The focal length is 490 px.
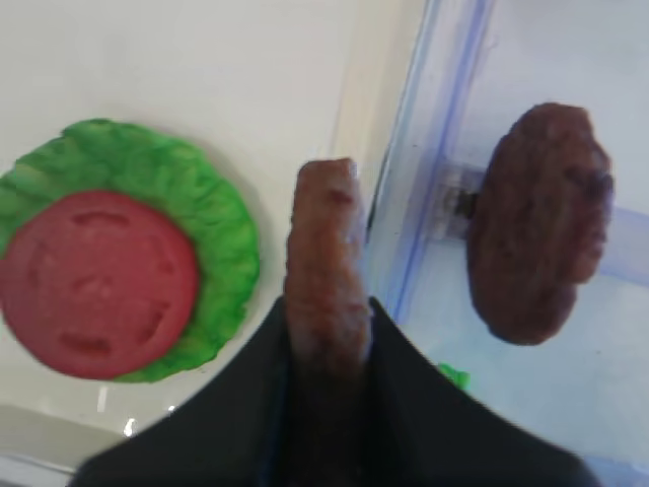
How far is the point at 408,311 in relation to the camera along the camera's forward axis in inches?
9.66

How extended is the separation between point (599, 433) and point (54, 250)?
27.4cm

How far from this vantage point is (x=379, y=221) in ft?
0.78

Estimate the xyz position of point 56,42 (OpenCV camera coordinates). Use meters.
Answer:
(-0.123, -0.084, 0.227)

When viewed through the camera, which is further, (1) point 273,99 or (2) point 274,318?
(1) point 273,99

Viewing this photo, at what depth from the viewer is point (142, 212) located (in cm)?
21.1

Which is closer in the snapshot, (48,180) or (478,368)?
(48,180)

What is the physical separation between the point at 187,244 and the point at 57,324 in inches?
2.53

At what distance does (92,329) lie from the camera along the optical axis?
0.21 m

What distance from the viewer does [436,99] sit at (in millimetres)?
230

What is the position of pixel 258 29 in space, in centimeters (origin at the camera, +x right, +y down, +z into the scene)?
(-3.1, -8.9, 22.4)

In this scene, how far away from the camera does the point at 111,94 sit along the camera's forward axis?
0.23m

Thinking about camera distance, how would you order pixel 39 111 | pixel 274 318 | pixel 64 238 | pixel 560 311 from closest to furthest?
pixel 274 318
pixel 560 311
pixel 64 238
pixel 39 111

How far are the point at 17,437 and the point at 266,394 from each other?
0.24 meters

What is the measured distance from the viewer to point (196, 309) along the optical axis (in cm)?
22.2

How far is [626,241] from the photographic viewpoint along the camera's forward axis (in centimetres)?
23.8

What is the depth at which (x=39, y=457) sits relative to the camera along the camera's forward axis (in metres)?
0.24

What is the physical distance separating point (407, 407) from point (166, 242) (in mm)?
163

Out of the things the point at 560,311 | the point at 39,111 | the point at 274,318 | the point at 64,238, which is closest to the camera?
the point at 274,318

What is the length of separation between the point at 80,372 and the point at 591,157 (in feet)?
0.70

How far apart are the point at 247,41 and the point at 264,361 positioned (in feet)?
0.58

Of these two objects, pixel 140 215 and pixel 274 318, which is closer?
pixel 274 318

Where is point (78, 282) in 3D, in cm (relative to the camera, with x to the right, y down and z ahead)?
(-10.6, 2.3, 21.2)
